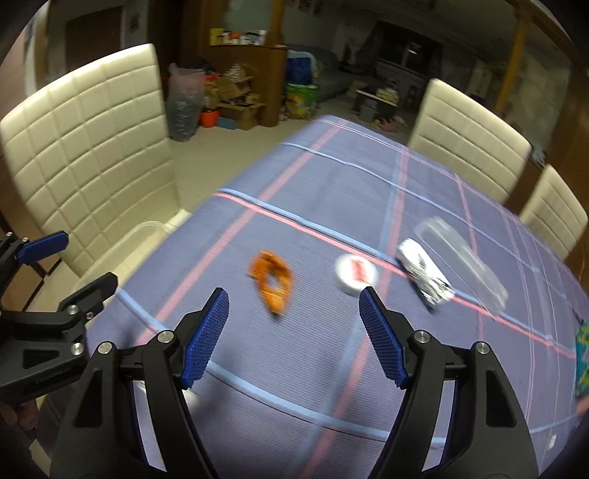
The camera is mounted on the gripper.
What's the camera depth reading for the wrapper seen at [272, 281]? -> 19.8 cm.
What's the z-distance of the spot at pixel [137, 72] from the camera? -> 29.5 cm.
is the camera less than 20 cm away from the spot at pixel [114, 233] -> No.
